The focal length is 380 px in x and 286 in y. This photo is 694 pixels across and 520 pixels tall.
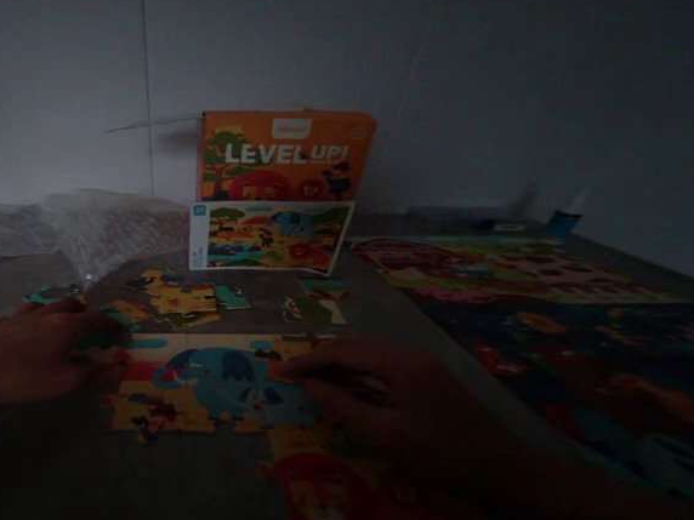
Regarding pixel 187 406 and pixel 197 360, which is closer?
pixel 187 406

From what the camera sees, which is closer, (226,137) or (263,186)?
(226,137)

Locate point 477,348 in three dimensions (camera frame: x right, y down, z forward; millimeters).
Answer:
(107, 104, 400)

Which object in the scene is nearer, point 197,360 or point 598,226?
point 197,360

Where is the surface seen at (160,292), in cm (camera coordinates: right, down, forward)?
(-19.1, 4.7, 36.8)

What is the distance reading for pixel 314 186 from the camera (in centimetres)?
49.5

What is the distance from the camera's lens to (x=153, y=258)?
1.458ft

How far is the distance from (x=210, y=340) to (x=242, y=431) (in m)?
0.11

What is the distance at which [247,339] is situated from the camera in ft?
1.07

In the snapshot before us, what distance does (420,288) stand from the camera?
501 millimetres

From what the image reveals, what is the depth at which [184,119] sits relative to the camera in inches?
22.99

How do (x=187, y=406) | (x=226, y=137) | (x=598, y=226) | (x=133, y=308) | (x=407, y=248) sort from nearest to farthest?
(x=187, y=406)
(x=133, y=308)
(x=226, y=137)
(x=407, y=248)
(x=598, y=226)

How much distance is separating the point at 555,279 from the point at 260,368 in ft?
1.42

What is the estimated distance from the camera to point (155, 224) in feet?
1.42

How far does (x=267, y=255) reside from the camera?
0.47 meters

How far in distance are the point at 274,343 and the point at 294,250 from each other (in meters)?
0.18

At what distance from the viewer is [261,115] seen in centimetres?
42.0

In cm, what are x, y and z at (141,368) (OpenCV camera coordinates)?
(-15.3, 11.4, 26.1)

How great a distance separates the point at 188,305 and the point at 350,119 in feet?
1.09

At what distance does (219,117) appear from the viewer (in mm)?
410

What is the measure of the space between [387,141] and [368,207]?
14.8 centimetres

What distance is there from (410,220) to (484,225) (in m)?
0.12

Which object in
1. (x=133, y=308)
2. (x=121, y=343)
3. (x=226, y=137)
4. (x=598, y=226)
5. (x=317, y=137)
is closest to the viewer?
(x=121, y=343)
